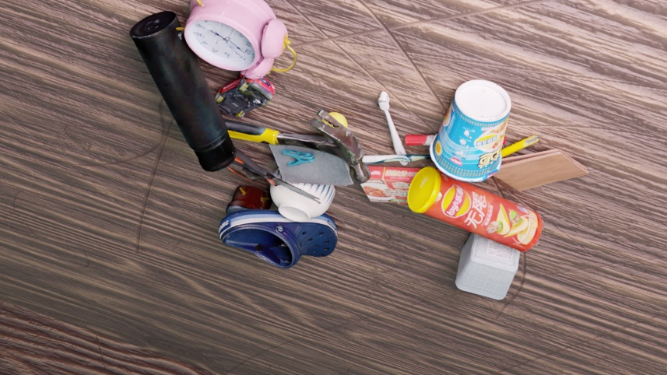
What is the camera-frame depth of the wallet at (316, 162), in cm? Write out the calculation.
Edge pixels: (269, 146), (353, 183)
Actual size parallel to the image plane ≈ 15.0 cm
Size in the image = sqrt((353 - 269)^2 + (183 - 146)^2) = 92 px
Focal length ≈ 710 px
Depth = focal length * actual size / size in the image = 710 * 15.0 / 92 = 115.8 cm
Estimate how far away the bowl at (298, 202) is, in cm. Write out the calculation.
Edge pixels: (269, 191), (334, 197)
Actual size parallel to the image plane ≈ 11.5 cm
Size in the image = sqrt((334 - 269)^2 + (197 - 191)^2) = 65 px
Depth = focal length * actual size / size in the image = 710 * 11.5 / 65 = 125.6 cm
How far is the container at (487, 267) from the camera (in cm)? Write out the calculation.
Edge pixels: (459, 257), (513, 278)
Actual size parallel to the image plane ≈ 9.9 cm
Size in the image = sqrt((513 - 459)^2 + (278 - 257)^2) = 58 px
Depth = focal length * actual size / size in the image = 710 * 9.9 / 58 = 121.2 cm
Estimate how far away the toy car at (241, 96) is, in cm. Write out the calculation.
Edge pixels: (219, 108), (271, 83)
Actual size parallel to the image plane ≈ 8.6 cm
Size in the image = sqrt((271 - 219)^2 + (108 - 83)^2) = 58 px
Depth = focal length * actual size / size in the image = 710 * 8.6 / 58 = 105.3 cm
